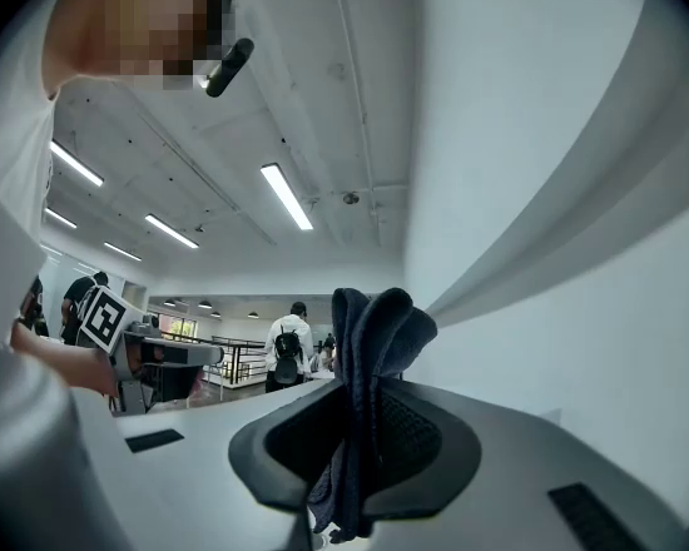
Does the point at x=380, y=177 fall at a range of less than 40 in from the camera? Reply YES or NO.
NO.

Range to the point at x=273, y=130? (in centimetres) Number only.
184.3

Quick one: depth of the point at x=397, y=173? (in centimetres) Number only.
210.3

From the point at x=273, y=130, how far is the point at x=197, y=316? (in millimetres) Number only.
6145

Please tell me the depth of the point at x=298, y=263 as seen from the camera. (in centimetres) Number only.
419.0

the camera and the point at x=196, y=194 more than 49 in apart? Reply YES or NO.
YES.

